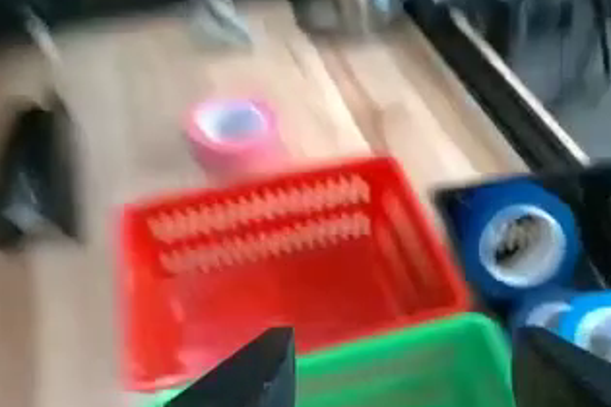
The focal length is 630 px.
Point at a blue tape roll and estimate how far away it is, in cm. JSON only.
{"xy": [610, 318], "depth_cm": 28.2}
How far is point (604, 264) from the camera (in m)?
0.362
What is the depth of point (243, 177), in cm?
42.5
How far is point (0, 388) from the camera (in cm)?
32.3
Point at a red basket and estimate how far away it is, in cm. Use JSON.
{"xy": [305, 250], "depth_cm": 37.8}
